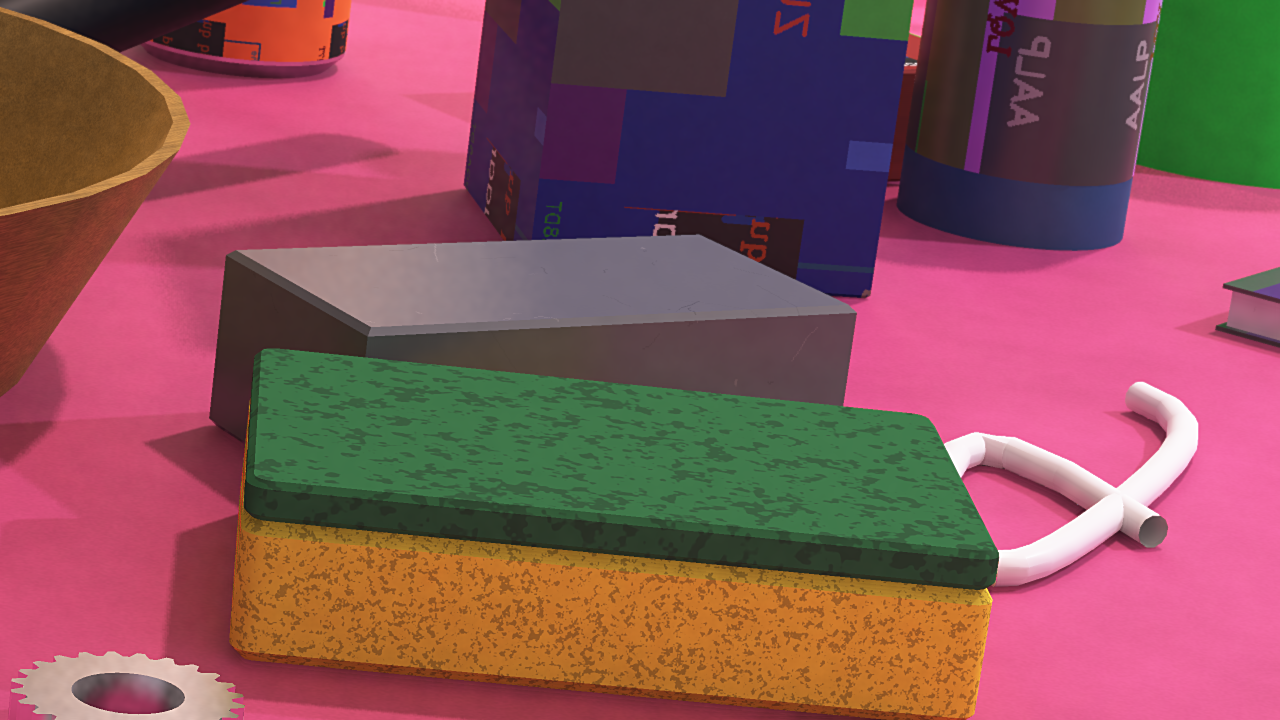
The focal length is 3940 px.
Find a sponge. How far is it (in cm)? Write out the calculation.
Location: (607, 539)
Opposite edges: (239, 501), (995, 577)
Apparent size = √((995 - 239)² + (577 - 501)²) = 760 px
Real size ≈ 10.9 cm
Depth = focal length · real size / apparent size = 3940 · 10.9 / 760 = 56.5 cm
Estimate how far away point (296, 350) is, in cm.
62.3
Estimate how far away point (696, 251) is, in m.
0.70
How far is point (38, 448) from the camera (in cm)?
64.8
